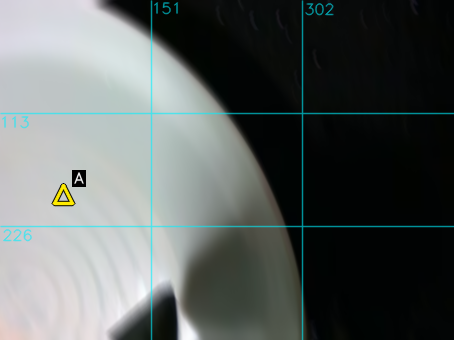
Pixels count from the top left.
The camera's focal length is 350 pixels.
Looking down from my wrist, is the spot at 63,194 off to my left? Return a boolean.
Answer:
True
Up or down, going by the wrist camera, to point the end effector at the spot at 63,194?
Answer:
For pointing at the spot at 63,194, the required shift in the wrist image is up.
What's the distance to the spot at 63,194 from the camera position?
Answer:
Relative to the camera, the spot at 63,194 sits at a depth of 0.105 metres.
